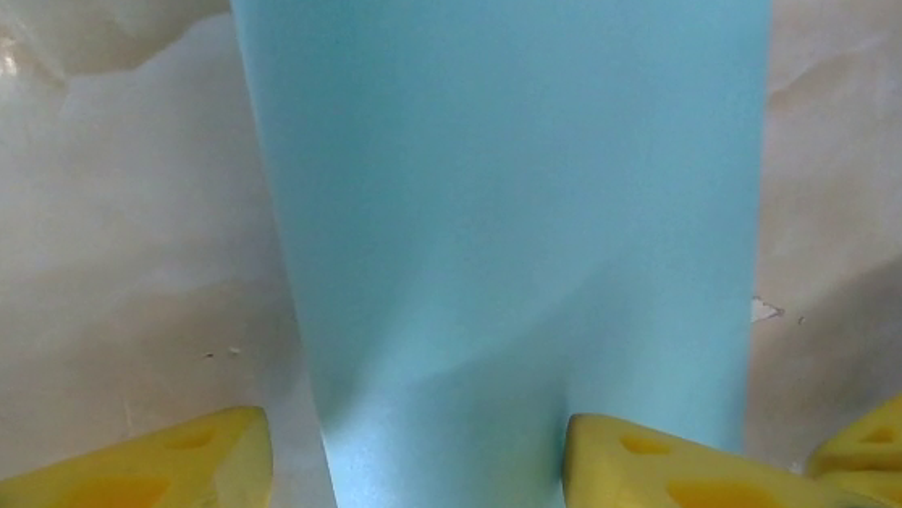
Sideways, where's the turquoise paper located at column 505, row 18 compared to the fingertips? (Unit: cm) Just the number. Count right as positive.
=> 1.2
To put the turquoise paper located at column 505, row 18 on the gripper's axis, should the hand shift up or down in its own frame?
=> up
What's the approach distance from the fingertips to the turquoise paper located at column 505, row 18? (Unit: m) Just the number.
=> 0.021
